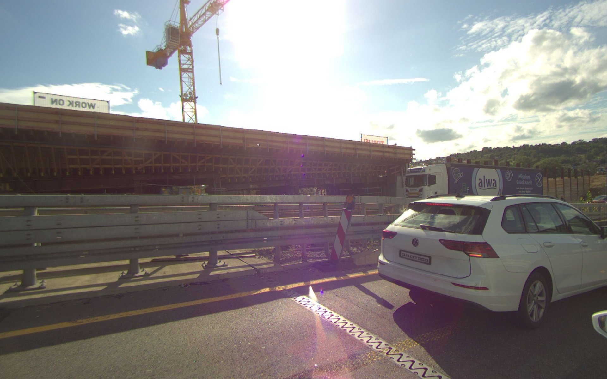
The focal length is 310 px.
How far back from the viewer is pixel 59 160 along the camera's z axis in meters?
21.2

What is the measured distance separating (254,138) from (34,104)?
41.6 ft

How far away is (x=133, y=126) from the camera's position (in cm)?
1918

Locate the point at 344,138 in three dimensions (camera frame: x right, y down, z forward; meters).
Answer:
(3.45, -4.64, 28.12)

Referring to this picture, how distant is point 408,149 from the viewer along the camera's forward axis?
108 ft

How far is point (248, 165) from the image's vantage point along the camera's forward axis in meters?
25.6

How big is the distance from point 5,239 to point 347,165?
3078 centimetres

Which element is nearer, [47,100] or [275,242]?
[275,242]

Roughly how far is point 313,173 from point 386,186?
31.3 ft

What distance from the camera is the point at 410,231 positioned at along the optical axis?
3.59 meters

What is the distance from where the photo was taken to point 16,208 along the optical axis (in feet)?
17.2

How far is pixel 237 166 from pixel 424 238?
1005 inches

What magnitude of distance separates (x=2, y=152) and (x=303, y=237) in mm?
23251

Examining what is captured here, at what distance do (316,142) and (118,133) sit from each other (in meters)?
14.5

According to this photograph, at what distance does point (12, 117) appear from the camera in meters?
16.3

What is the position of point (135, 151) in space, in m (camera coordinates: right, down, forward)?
(-12.84, -2.96, 23.48)

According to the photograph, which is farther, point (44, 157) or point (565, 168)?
point (565, 168)

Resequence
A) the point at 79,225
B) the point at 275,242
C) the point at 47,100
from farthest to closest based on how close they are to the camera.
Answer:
the point at 47,100
the point at 275,242
the point at 79,225

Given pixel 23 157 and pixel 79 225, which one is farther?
pixel 23 157

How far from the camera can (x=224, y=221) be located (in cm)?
588

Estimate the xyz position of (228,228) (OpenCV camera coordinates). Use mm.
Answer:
(-1400, 634, 5654)

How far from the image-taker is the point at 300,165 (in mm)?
28190

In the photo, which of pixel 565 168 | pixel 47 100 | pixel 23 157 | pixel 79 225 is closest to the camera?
pixel 79 225
